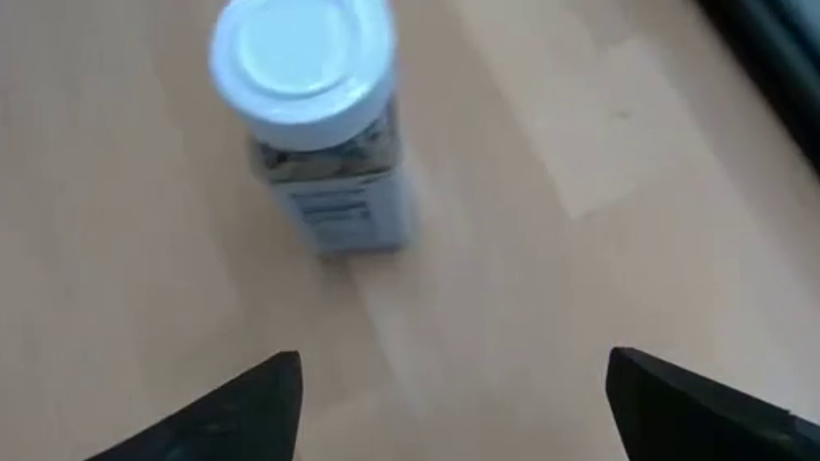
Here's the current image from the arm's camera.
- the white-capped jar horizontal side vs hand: Left.
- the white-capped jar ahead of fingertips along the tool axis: 1.8 in.
